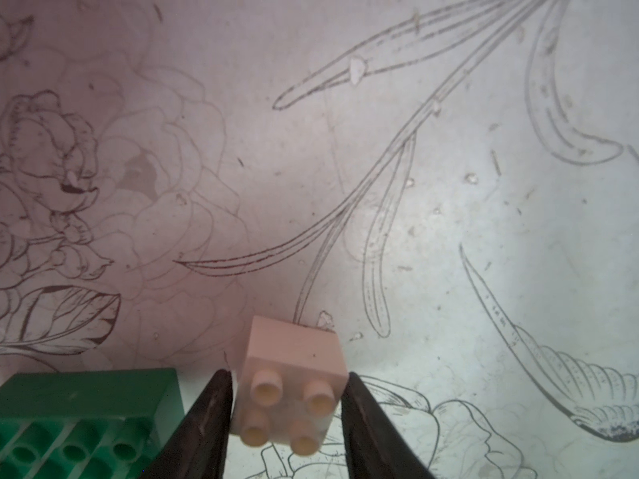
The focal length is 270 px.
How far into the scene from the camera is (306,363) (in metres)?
0.083

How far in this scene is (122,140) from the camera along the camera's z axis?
73 mm

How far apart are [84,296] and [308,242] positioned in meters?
0.081

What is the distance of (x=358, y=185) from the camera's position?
85 mm

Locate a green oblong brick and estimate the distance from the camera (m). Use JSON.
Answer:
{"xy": [75, 410], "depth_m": 0.080}

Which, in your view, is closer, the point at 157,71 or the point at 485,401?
the point at 157,71

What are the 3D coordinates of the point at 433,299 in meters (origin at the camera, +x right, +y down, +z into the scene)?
(0.040, 0.020, 0.102)

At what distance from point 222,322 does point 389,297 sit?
61 mm

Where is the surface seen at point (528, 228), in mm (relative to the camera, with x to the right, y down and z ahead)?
(68, -3, 97)

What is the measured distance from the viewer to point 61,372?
0.309ft

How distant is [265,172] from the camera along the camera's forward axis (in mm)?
81

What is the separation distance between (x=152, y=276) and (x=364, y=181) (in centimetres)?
7.7

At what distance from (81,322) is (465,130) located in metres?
0.142

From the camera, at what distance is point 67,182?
0.244 feet

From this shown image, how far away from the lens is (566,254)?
0.102 metres

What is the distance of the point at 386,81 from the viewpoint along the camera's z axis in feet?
0.253

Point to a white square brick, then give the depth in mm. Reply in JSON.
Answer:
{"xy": [291, 373], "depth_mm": 82}

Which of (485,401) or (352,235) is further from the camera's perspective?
(485,401)

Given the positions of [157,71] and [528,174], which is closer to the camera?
[157,71]
